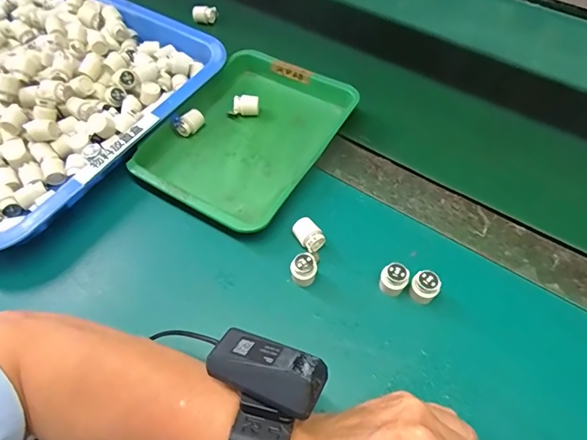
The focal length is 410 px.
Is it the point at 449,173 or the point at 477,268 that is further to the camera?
the point at 449,173

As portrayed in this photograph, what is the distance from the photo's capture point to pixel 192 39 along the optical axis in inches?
19.13

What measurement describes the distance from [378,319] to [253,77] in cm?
31.6

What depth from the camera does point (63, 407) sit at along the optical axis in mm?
242

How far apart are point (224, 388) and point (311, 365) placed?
0.216ft

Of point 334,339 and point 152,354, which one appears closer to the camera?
point 152,354

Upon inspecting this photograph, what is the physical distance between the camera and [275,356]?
238 mm

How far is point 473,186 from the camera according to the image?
56.2cm

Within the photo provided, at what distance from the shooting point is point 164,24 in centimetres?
50.3

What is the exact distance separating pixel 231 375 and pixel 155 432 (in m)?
0.055

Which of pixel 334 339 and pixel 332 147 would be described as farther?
pixel 332 147

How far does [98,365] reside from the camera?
25.0 centimetres

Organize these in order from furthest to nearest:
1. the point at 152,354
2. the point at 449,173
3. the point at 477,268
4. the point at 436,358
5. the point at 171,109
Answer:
1. the point at 449,173
2. the point at 171,109
3. the point at 477,268
4. the point at 436,358
5. the point at 152,354

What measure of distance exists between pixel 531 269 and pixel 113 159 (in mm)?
392

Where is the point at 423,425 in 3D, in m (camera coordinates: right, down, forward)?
(0.070, 0.110, 0.224)

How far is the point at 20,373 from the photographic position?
9.32 inches

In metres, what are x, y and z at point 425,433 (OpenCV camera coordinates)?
(0.069, 0.111, 0.218)

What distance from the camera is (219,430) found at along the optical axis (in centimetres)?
24.3

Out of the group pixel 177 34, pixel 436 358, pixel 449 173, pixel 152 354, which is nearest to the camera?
pixel 152 354

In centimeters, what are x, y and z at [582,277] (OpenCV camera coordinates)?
(24.5, 4.9, 35.8)

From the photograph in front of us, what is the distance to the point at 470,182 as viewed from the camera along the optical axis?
0.562 metres

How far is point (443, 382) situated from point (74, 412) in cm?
25.2

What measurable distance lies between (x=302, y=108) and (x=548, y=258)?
28.3cm
